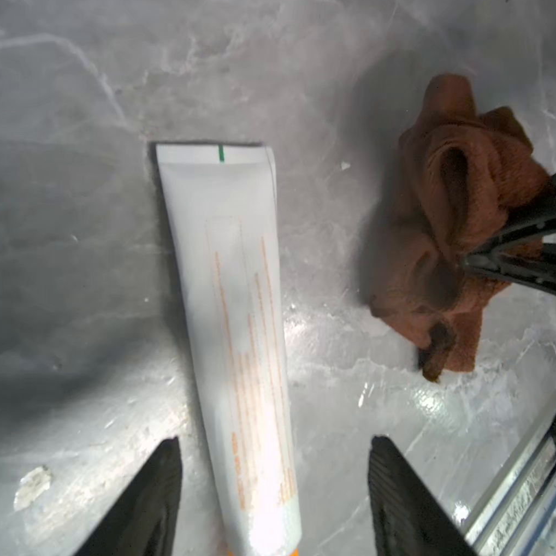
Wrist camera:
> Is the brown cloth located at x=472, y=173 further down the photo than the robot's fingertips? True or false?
false
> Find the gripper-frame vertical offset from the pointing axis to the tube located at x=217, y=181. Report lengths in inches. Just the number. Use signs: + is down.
-1.7
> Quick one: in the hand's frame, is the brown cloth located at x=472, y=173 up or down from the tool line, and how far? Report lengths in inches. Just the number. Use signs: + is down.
-1.9
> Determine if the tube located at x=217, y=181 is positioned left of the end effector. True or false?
true
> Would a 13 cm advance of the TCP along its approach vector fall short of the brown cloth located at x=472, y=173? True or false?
false
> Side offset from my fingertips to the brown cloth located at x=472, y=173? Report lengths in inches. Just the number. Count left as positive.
-2.7
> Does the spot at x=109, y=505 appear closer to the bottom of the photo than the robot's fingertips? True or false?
true
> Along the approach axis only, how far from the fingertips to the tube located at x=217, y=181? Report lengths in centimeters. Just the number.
8.3
